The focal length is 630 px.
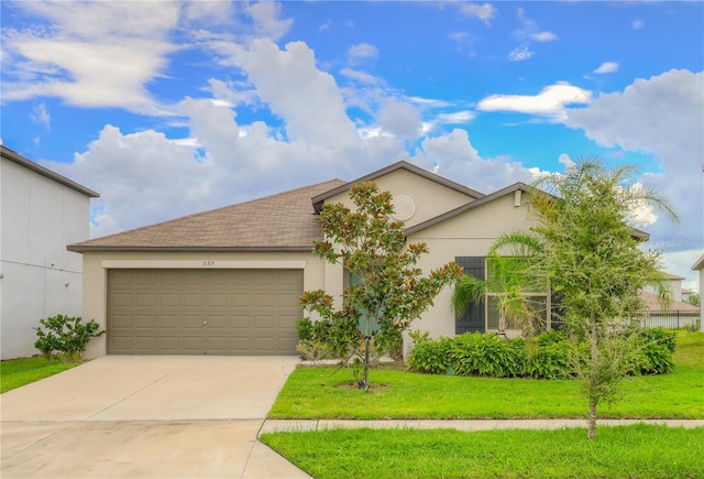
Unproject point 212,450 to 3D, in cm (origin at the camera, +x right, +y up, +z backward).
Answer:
(-163, -248, -734)

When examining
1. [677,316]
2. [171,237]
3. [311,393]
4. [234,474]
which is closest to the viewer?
[234,474]

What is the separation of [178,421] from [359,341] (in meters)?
3.50

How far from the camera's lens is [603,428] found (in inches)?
320

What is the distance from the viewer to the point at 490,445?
7.22 m

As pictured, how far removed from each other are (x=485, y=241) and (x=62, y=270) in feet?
47.0

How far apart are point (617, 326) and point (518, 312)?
4.95m

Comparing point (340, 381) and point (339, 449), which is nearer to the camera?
point (339, 449)

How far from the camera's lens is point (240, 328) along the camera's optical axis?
1628 cm

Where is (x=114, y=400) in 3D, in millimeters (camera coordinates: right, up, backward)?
(-3999, -2709, -10562)

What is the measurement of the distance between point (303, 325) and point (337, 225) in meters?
5.04

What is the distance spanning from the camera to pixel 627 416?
8.95m

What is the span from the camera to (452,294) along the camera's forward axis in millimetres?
14422

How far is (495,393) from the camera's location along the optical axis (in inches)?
414

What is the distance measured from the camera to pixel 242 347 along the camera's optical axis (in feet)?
53.4

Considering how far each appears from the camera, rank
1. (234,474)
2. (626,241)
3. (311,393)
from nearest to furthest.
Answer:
(234,474) < (626,241) < (311,393)

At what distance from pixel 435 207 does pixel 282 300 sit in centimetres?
491

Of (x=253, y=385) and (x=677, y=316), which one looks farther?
(x=677, y=316)

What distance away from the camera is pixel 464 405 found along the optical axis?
9.36 meters

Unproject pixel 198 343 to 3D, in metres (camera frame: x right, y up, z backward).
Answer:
(-3.99, -2.69, -16.30)

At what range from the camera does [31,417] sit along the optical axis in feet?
30.7

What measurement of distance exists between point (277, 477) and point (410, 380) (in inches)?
226
